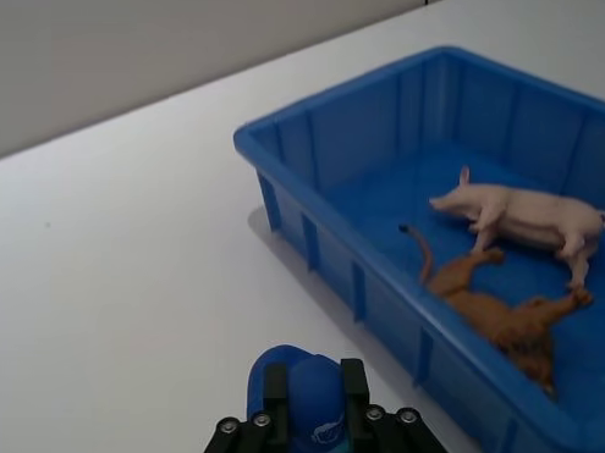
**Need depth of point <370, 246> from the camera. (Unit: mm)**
Looks like 197mm.

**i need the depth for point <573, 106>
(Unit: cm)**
Looks like 27.1cm.

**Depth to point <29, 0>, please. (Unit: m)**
Approximately 0.394m.

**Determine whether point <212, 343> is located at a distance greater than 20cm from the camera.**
yes

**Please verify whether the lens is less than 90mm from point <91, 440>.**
no

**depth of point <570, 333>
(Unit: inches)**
9.2in from the camera.

